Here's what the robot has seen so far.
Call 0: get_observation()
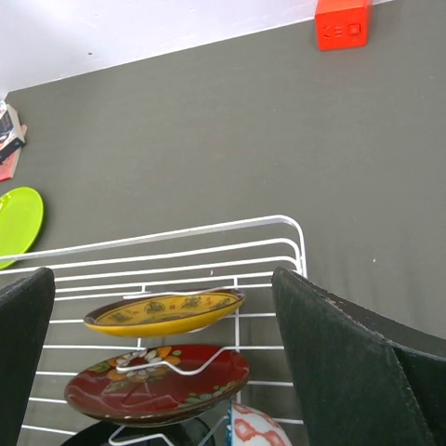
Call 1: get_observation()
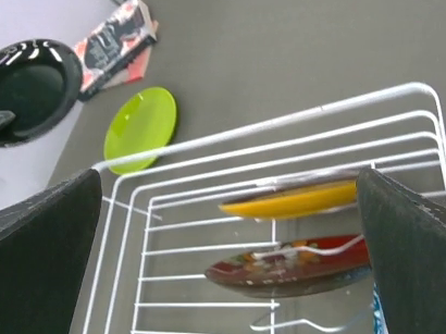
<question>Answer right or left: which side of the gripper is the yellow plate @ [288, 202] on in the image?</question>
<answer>right</answer>
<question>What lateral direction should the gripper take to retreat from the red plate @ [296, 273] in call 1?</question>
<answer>left</answer>
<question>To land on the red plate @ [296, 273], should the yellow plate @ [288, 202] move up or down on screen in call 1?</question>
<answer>down</answer>
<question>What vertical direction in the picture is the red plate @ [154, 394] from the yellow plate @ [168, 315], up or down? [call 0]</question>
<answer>down</answer>
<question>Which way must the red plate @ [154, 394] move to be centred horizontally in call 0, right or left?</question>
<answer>right</answer>
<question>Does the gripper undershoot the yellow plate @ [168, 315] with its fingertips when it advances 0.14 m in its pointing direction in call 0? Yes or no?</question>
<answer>no</answer>
